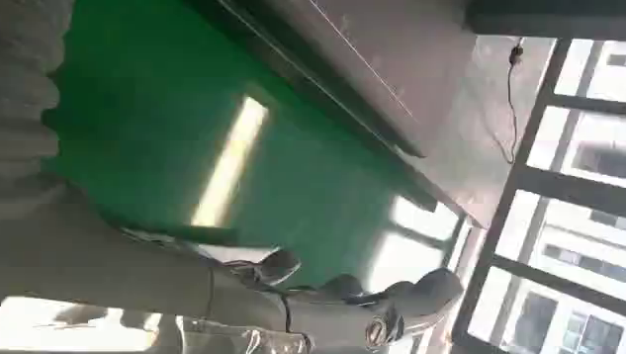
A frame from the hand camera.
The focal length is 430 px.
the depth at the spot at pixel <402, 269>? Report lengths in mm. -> Its depth is about 602 mm.
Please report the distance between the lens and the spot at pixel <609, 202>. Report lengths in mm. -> 2571 mm, roughly.
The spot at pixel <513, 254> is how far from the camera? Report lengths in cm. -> I'd say 277 cm.
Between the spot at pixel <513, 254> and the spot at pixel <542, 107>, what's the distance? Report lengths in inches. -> Best guess: 44 in.
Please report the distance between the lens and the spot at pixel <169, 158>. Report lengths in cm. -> It's about 28 cm away.
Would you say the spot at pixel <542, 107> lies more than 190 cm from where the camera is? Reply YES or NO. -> YES
